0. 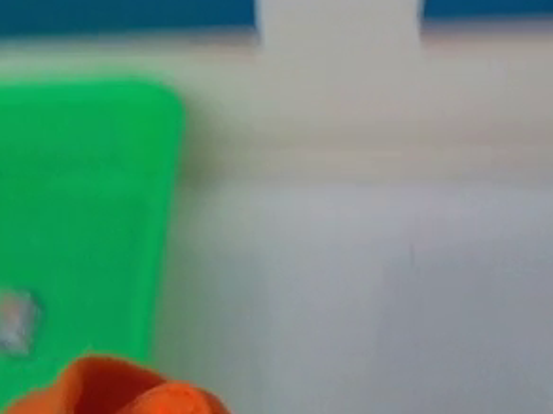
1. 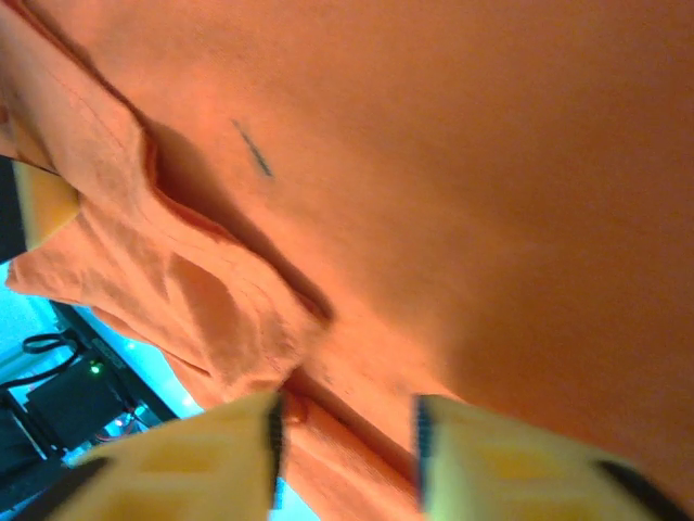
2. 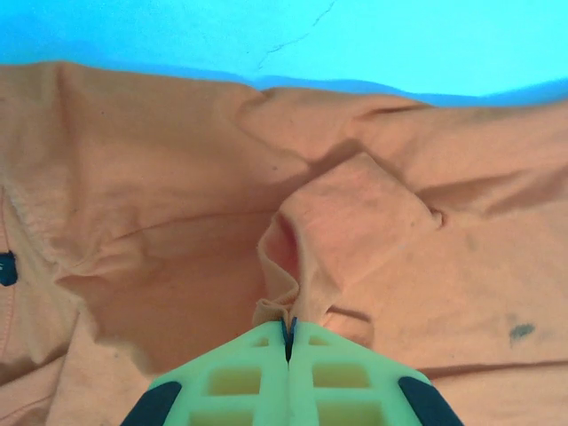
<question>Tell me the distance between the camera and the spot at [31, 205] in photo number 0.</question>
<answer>around 64.9 cm</answer>
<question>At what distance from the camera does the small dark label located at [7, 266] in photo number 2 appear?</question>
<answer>around 17.2 cm</answer>
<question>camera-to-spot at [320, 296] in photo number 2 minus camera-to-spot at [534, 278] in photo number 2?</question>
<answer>around -4.3 cm</answer>
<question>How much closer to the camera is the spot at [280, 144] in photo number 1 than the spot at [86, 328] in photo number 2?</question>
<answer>8.6 cm</answer>
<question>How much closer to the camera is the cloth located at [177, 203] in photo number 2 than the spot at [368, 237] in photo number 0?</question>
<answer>44.5 cm</answer>
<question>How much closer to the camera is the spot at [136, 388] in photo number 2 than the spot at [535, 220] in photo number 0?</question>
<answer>44.0 cm</answer>
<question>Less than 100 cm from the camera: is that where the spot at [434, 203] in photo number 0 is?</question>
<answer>yes</answer>
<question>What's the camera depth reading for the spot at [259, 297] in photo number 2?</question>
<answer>around 19.3 cm</answer>
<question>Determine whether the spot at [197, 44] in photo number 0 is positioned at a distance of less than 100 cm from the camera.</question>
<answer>yes</answer>
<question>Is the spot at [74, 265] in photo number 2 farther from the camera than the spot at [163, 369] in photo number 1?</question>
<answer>no</answer>
